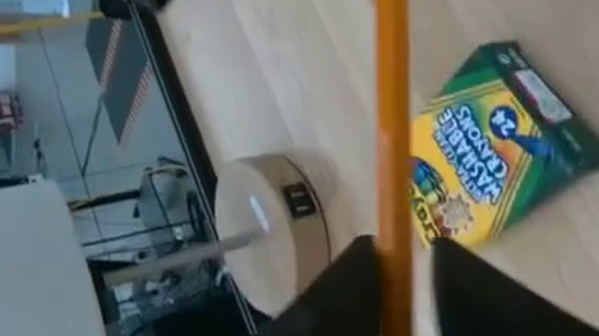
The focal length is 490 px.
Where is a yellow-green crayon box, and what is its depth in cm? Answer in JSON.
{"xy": [503, 145], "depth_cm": 22.8}
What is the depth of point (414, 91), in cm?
29.8
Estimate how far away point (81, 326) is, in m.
0.276
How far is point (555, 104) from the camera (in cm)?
22.0
